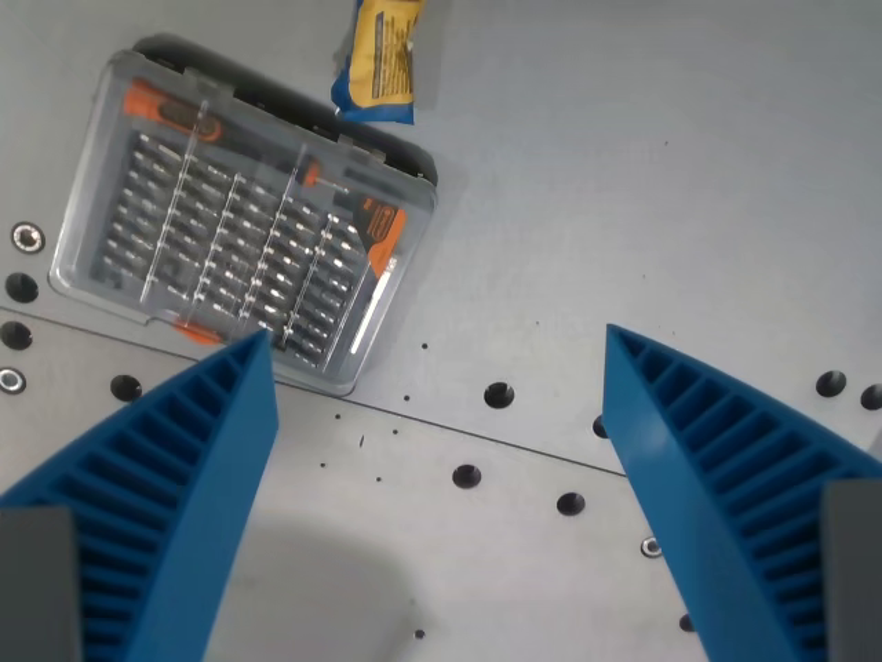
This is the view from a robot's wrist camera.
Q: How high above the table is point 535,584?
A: 0.0 centimetres.
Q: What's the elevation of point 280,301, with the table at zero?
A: 1.9 centimetres.
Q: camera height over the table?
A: 43.8 centimetres.
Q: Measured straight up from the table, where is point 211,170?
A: 1.9 centimetres.
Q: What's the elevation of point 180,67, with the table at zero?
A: 0.0 centimetres.
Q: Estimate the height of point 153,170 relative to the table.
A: 1.9 centimetres.
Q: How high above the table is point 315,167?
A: 1.8 centimetres.
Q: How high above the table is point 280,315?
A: 2.0 centimetres.
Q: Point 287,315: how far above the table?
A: 2.0 centimetres.
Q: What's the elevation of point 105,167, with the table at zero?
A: 1.8 centimetres.
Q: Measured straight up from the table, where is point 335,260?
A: 2.1 centimetres.
